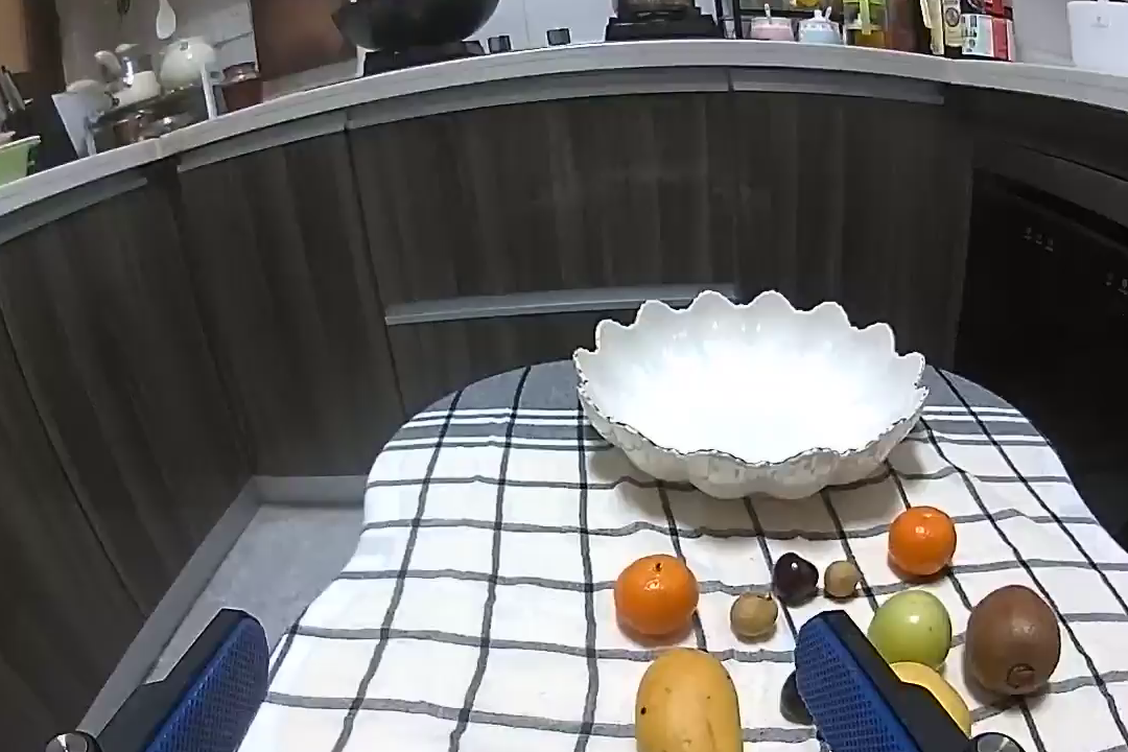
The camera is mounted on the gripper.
Prompt: Which side of the frame, right or left, would you cut away to lose the orange at (657, 591) while keeping the wok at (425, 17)?
Response: right

Prompt: For a loop over y counting up from 0 in top-left-origin pixel coordinates, which is reached first, the wok or the orange at (657, 591)?
Response: the wok

Prompt: Starting your eye at the orange at (657, 591) in the image and moving it to the wok, does your gaze move left or right?
Response: left

Prompt: If a depth map placed the orange at (657, 591) at the distance where the wok really is, would the mapped distance for the orange at (657, 591) be too low or too high?
Response: too high

